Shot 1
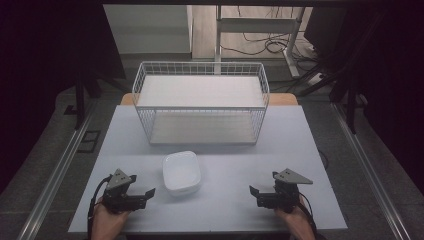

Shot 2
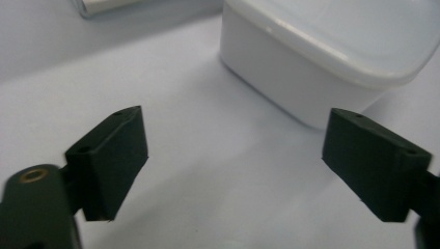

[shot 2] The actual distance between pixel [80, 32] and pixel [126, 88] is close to 7 centimeters.
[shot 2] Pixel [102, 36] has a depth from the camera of 18 centimeters.
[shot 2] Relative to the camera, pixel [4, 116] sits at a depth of 14 centimeters.
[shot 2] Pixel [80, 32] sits 18 centimeters from the camera.
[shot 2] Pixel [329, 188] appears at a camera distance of 14 centimeters.
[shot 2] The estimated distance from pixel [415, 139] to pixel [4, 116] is 28 centimeters.
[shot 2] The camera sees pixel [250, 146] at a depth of 15 centimeters.
